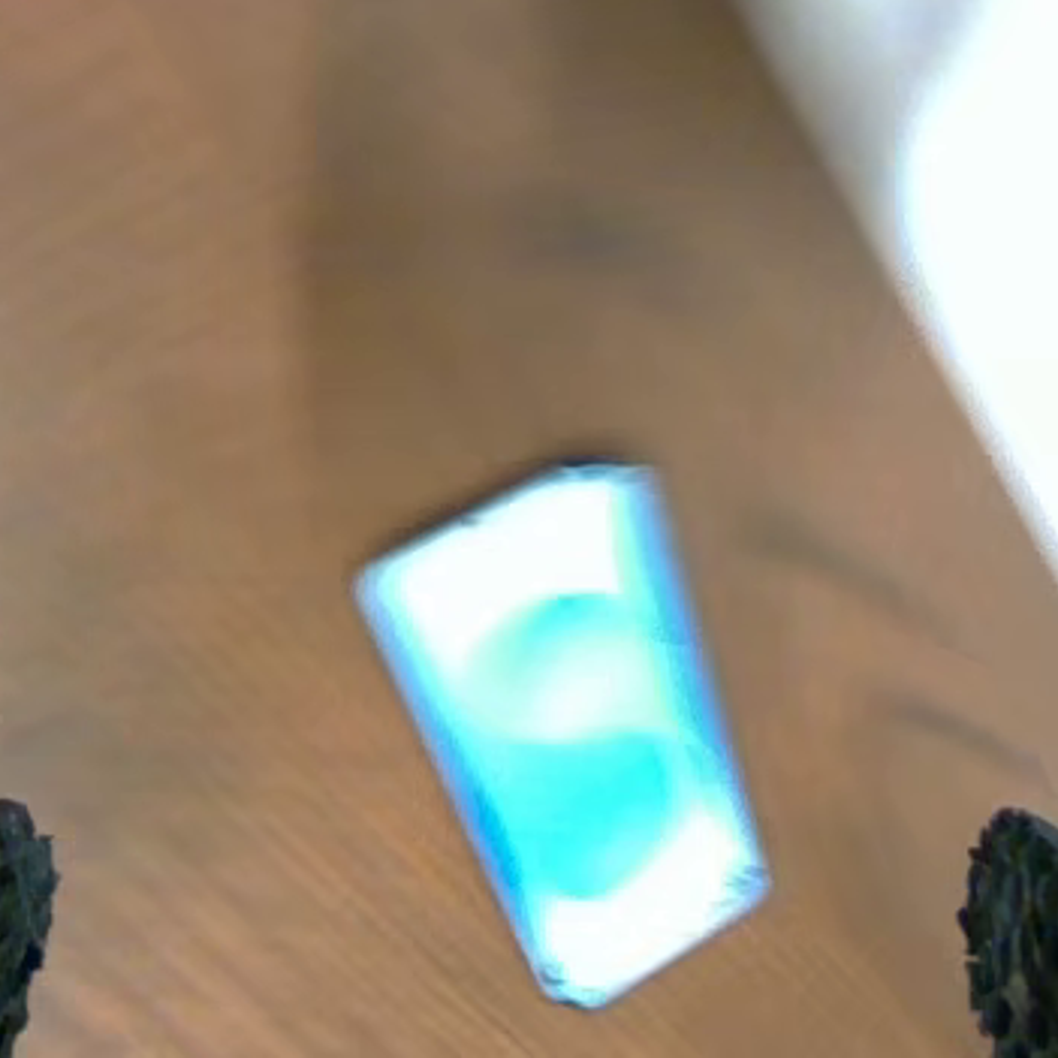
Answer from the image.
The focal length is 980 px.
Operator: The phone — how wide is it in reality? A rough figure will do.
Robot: Roughly 86 mm
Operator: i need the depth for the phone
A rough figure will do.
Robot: Roughly 259 mm
